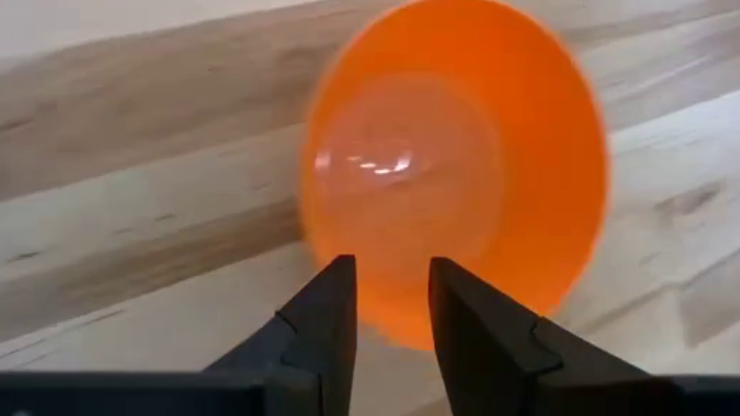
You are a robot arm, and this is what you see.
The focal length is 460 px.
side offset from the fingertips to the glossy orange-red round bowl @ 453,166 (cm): right by 3.2
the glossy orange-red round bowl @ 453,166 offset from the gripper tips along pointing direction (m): 0.099
